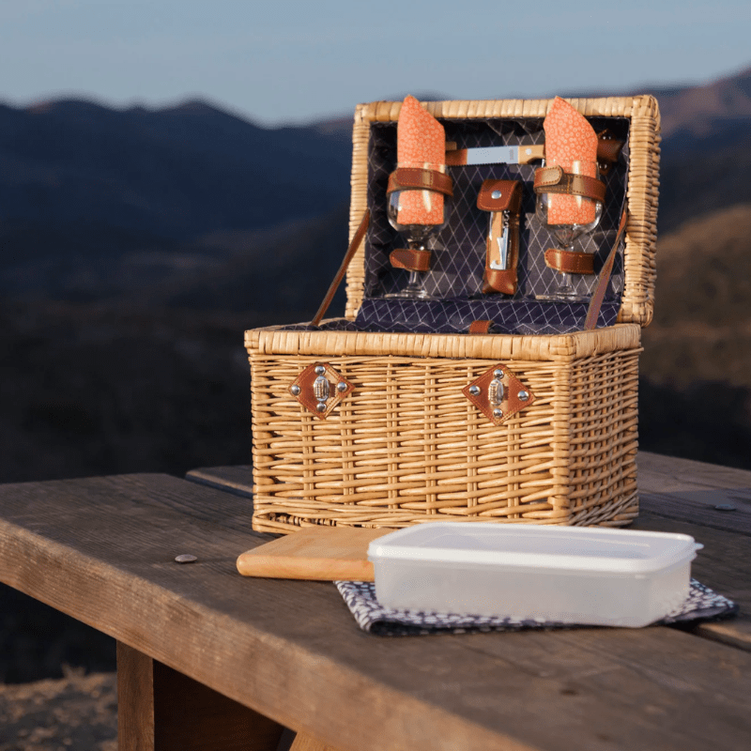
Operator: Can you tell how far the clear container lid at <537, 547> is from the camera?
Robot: About 1.381 meters.
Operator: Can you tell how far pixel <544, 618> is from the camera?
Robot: About 1.330 meters.
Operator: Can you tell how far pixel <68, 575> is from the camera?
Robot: About 1.572 meters.
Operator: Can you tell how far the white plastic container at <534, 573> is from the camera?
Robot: About 1.312 meters.
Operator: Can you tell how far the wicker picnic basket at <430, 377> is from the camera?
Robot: About 1.650 meters.
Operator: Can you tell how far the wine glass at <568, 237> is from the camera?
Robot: About 1.948 meters.
